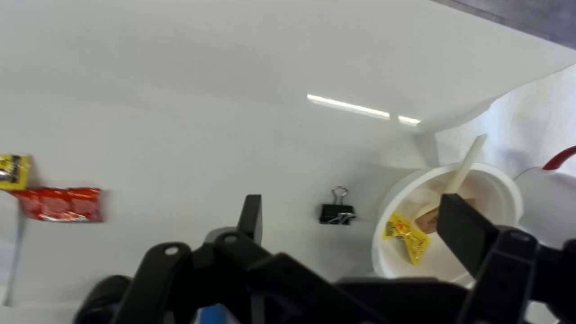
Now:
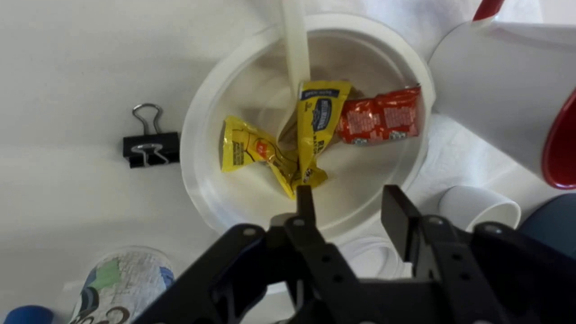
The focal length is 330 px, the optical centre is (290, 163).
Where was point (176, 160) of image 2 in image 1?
[347, 223]
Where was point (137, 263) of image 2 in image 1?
hidden
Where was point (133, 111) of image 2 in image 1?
[332, 190]
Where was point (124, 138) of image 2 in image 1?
[323, 205]
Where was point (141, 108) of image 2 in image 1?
[337, 189]
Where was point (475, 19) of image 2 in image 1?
[544, 168]
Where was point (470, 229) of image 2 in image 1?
[526, 312]
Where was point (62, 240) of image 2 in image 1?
hidden
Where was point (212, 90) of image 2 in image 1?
[408, 192]
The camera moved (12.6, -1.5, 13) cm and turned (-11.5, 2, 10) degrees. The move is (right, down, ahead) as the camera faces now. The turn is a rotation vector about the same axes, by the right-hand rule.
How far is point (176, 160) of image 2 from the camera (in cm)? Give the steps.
Match in image 1: (347, 223)
Lens distortion: small
Without the rotation = (347, 223) rotated by (11.5, -2, -10) degrees = (338, 147)
Shift in x = 338 - 176 = 162 px
Pixels from centre = 338 - 290 = 48 px
Depth = (focal length * move right - pixels from centre * move ahead) / shift = (330 * 12.6 - 48 * 13) / 162 = (4158 - 624) / 162 = 3534 / 162 = 21.8 cm
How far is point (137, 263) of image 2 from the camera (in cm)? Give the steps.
Match in image 1: hidden, so can't triangulate
Depth by eye ≈ 23.7 cm
